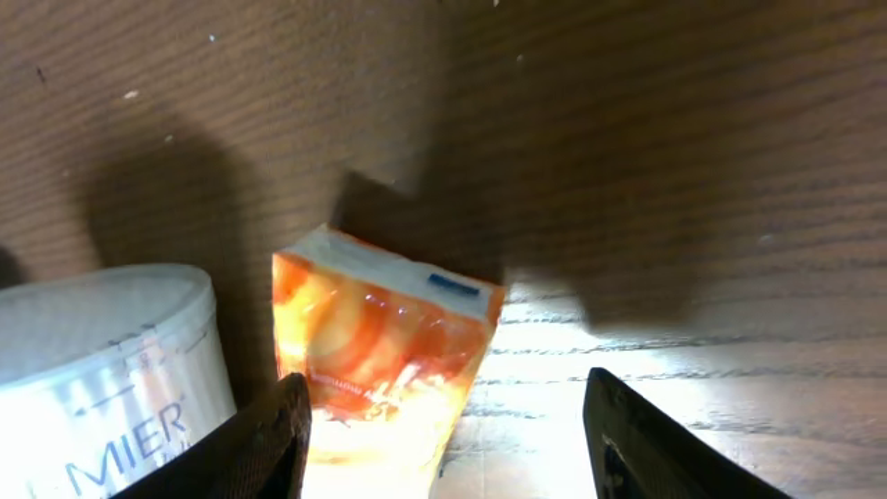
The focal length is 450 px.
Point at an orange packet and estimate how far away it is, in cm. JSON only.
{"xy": [381, 340], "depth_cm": 9.4}
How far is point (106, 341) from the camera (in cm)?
9.6
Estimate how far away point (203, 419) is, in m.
0.12
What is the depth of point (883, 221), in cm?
8.6
